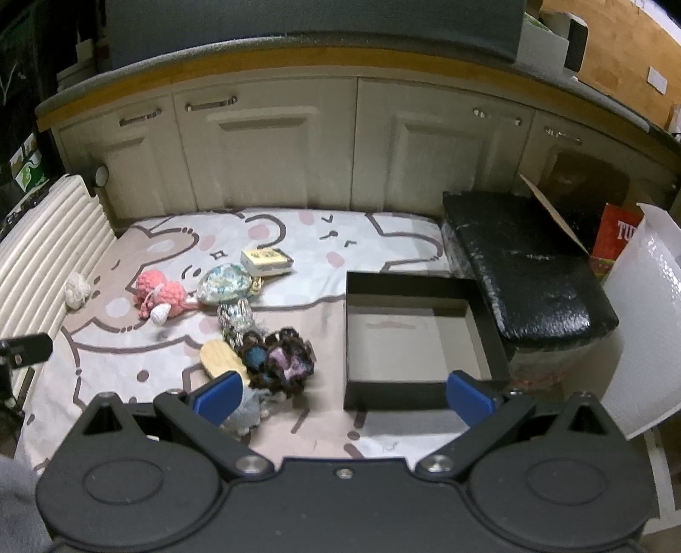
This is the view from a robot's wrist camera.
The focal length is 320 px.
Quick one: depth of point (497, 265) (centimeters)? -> roughly 44.6 cm
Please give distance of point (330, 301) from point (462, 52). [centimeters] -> roughly 45.9 cm
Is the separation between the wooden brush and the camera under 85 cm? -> yes
